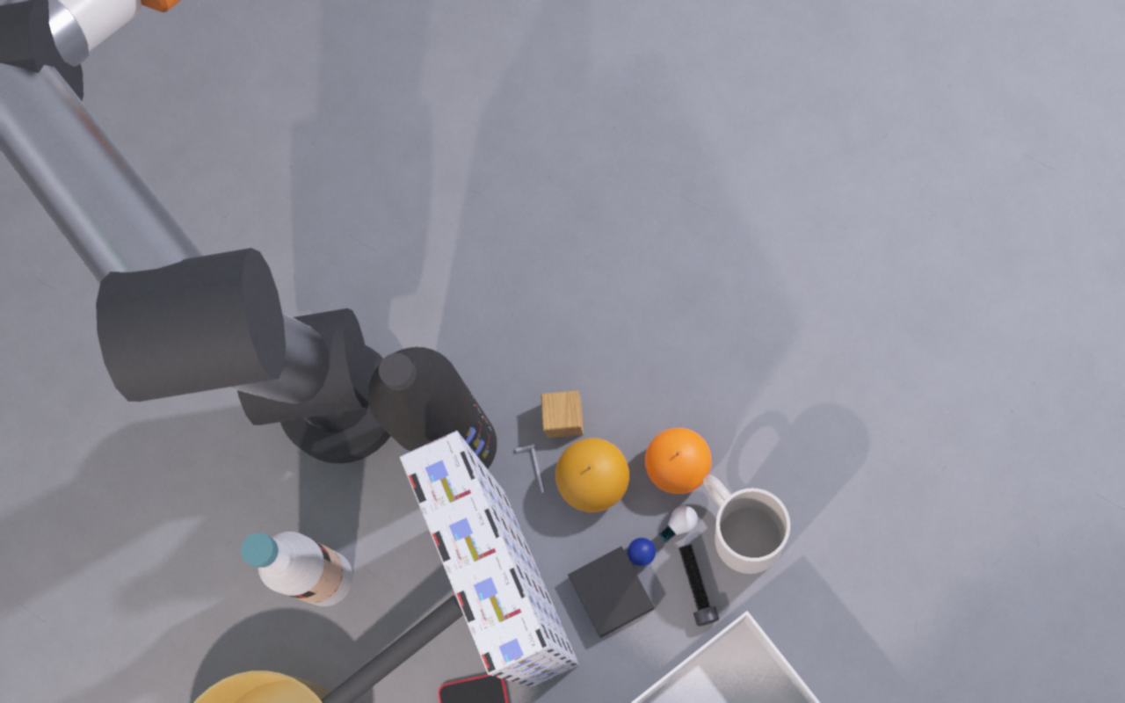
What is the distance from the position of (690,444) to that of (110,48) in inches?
34.90

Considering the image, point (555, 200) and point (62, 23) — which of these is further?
point (555, 200)

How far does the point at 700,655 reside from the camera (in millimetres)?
1341

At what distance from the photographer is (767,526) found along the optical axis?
4.496 feet

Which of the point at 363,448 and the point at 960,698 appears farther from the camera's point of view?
the point at 363,448

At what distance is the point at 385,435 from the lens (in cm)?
142.2

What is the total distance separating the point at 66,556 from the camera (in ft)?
4.726

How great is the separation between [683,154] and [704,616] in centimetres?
52.9

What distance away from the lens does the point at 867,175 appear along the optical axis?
4.839 ft

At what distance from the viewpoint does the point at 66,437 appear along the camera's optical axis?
1481mm

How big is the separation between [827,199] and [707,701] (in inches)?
22.42

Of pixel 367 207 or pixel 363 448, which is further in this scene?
pixel 367 207

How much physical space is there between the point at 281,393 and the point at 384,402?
0.095 meters

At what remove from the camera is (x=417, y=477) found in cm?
112.0

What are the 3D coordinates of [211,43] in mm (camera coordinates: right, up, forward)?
(-435, 381, 1609)

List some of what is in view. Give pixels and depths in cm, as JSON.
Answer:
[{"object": "ball", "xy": [642, 552], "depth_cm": 135.0}, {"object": "box", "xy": [611, 591], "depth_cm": 134.9}]

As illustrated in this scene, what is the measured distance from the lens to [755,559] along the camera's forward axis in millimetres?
1265

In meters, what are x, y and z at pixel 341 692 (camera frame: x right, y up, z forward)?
(-0.216, -0.333, 1.272)
